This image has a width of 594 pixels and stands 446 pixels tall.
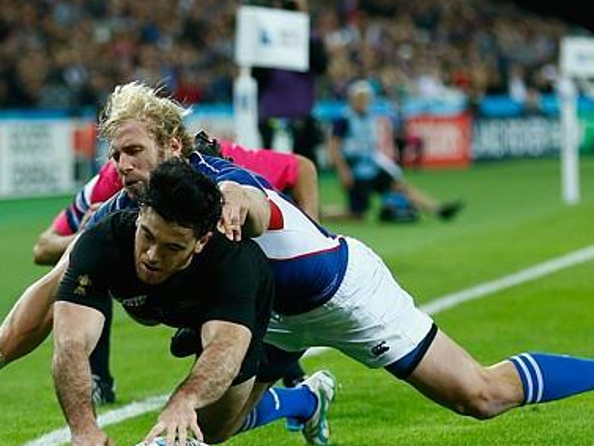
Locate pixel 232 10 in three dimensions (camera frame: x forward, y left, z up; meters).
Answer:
(41.32, 1.38, 4.55)

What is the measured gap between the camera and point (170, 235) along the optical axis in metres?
6.55

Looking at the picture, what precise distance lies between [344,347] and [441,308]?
6.42 metres

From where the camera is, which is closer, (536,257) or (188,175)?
(188,175)

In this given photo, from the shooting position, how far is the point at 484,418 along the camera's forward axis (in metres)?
7.90

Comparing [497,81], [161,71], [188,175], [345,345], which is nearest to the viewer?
[188,175]

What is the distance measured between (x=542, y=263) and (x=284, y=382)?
7.69 meters

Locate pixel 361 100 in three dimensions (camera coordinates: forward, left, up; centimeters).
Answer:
(2367, -79, 150)

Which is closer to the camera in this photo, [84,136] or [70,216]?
[70,216]

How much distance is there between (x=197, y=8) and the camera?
40518mm

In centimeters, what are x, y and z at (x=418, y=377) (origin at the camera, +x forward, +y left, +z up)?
(780, -49, -62)

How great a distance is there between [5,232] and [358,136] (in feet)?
14.8

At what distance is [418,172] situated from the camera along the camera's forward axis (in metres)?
35.6

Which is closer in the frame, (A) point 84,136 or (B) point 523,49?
(A) point 84,136

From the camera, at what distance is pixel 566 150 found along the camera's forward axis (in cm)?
2586

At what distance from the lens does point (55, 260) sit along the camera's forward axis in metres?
9.63

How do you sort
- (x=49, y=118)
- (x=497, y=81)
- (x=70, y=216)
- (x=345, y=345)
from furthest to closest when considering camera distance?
(x=497, y=81) > (x=49, y=118) > (x=70, y=216) > (x=345, y=345)

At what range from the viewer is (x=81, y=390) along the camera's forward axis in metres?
6.72

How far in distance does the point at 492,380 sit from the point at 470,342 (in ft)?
14.6

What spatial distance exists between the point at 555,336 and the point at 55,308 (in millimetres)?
6235

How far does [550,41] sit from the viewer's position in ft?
161

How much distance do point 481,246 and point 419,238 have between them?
60.4 inches

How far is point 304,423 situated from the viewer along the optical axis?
8700 millimetres
